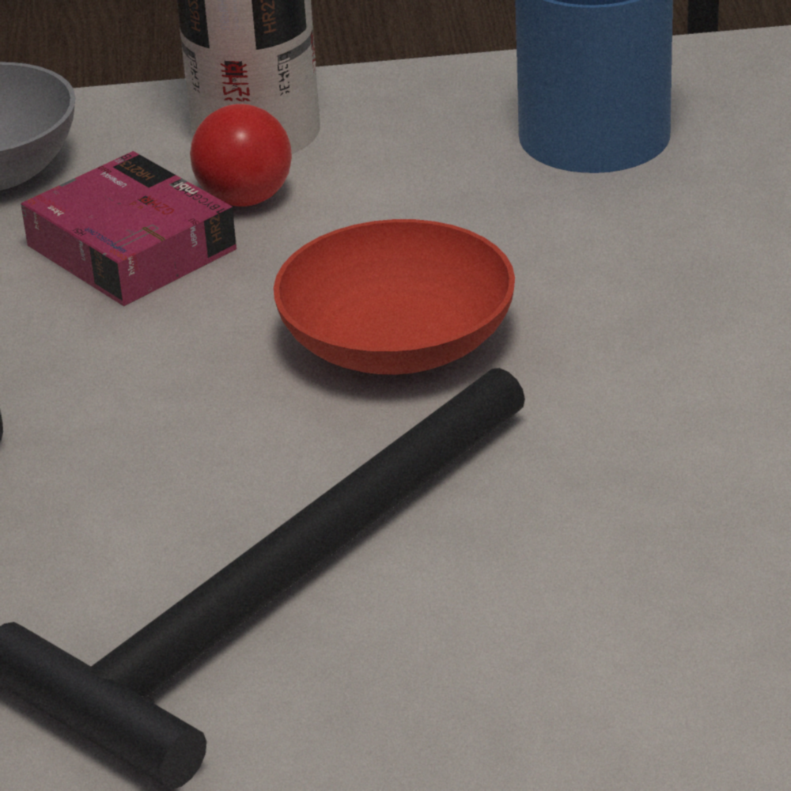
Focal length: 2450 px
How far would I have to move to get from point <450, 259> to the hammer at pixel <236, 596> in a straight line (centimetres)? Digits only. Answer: 29
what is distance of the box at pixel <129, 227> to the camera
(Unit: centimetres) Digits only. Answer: 131
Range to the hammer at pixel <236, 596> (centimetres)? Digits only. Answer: 107
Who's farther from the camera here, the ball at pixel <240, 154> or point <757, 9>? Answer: point <757, 9>
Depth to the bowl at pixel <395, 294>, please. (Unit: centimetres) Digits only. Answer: 129
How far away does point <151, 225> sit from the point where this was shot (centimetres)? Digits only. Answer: 131
